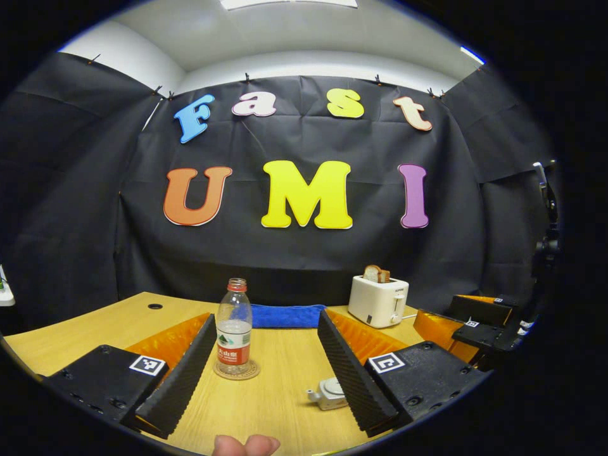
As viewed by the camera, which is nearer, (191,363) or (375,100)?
(191,363)

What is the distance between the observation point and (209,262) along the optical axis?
63.6cm

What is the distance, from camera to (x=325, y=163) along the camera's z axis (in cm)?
74.3

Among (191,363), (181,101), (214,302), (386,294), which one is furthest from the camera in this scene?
(181,101)

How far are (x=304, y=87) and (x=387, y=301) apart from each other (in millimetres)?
1132

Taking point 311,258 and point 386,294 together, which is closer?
point 386,294

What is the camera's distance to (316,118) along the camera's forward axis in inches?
31.26

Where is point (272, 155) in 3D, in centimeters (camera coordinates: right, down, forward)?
(-11.5, -32.6, 74.5)

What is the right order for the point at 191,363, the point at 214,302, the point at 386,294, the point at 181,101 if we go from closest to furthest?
the point at 191,363, the point at 386,294, the point at 214,302, the point at 181,101

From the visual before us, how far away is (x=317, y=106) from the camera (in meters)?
0.809

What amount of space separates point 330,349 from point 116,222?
3.080 ft

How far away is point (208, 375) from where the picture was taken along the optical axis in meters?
0.230

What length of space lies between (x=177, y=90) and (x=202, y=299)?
4.758 feet

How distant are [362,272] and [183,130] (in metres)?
1.085

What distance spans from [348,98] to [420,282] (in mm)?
1034

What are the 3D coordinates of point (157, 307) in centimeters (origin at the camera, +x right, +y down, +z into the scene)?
(-45.8, 29.4, 47.5)

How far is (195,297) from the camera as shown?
0.634 meters

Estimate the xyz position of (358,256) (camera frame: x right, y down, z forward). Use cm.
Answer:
(20.1, 11.6, 71.0)

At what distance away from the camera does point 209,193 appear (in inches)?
27.39

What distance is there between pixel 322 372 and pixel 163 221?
0.771m

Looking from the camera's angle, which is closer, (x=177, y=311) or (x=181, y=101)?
(x=177, y=311)

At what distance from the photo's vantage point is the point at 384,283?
554 millimetres

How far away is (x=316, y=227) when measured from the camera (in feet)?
2.307
